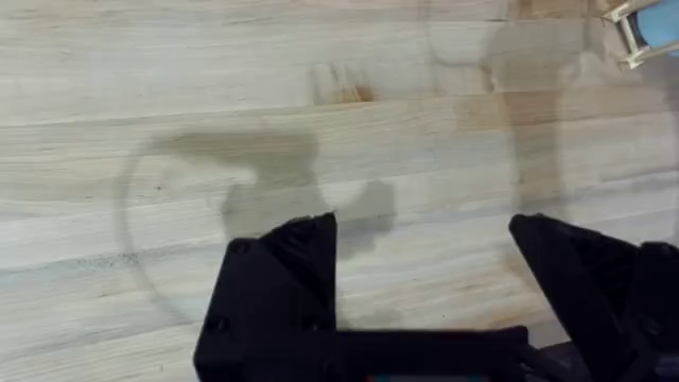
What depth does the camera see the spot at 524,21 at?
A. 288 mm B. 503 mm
B.
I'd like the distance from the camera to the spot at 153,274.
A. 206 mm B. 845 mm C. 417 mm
C.
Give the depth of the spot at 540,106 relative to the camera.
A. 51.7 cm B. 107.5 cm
A.
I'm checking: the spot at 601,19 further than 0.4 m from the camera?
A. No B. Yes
B.
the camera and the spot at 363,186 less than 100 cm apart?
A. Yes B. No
A.
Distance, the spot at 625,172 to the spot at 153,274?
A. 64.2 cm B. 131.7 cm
A.
